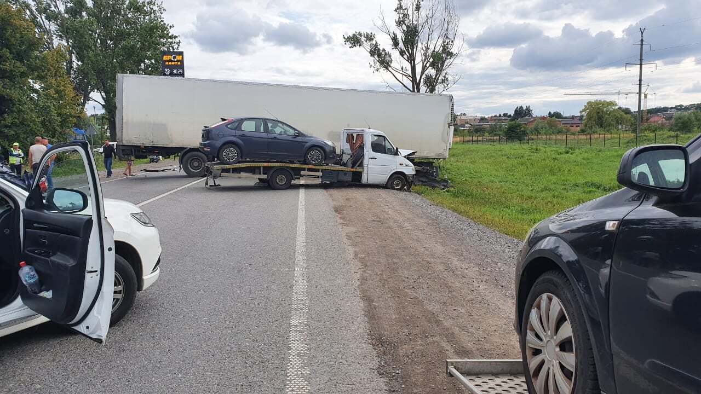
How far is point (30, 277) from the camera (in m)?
4.023
